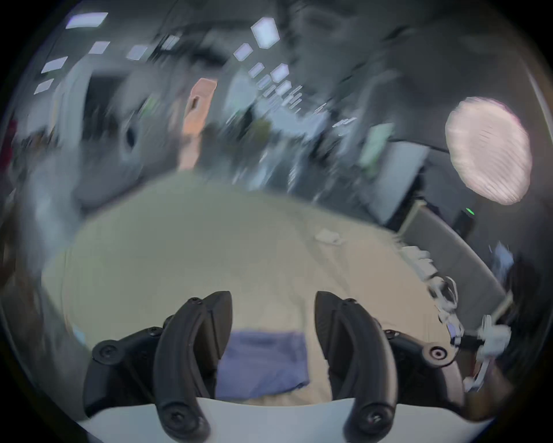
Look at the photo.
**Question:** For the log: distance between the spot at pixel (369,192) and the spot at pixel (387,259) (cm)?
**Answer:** 331.4

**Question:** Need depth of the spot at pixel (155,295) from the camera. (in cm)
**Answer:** 33.8

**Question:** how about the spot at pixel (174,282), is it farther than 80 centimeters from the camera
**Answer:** No

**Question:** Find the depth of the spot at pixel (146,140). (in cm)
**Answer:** 160.6

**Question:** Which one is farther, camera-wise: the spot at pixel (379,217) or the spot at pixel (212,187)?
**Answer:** spot at pixel (379,217)

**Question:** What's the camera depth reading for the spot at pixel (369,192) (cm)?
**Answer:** 364.4

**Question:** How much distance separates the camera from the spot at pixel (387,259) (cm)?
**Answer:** 90.6

